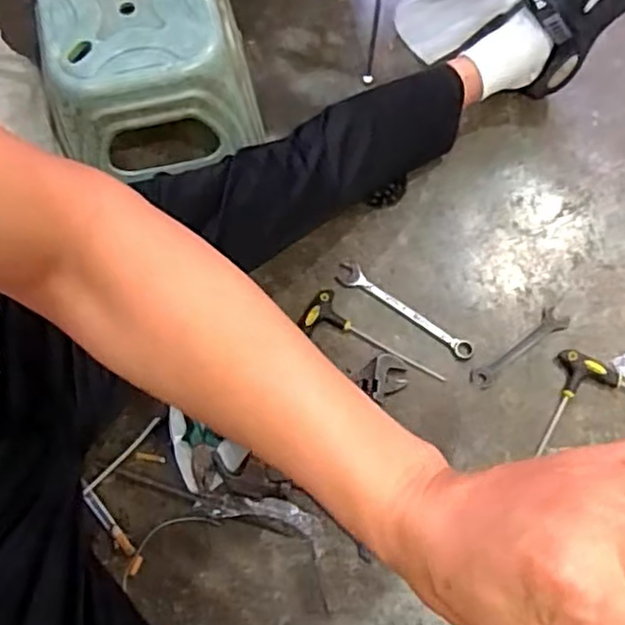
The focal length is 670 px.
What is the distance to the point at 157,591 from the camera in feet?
2.726

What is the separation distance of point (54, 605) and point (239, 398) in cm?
21.4

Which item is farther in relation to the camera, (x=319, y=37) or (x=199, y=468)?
(x=319, y=37)

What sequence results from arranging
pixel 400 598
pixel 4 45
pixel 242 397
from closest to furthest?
pixel 242 397 < pixel 400 598 < pixel 4 45

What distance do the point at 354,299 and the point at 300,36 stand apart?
17.33 inches

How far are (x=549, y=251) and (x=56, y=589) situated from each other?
30.78 inches

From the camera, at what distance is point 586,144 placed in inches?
39.76

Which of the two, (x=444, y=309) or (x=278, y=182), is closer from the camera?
(x=278, y=182)

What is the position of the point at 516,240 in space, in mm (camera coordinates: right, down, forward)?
(291, -102, 963)

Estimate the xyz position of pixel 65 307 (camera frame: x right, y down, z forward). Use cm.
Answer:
(-12.9, -0.2, 34.8)

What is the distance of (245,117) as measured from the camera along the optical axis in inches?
34.50

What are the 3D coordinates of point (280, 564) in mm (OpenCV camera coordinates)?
(-40, 315, 832)

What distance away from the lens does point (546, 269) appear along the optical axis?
95.4 centimetres

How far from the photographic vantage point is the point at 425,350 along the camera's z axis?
0.912 m

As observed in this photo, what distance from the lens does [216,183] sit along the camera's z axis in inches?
27.68

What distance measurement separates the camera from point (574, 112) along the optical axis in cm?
102.3

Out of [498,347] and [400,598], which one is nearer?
[400,598]

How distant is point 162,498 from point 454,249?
1.722ft

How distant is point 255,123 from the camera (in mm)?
893

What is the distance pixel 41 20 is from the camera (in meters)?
0.810

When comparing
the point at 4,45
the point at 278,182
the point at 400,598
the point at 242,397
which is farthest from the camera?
the point at 4,45

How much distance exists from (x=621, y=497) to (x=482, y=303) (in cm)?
70.1

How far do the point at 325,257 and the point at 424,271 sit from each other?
0.462 feet
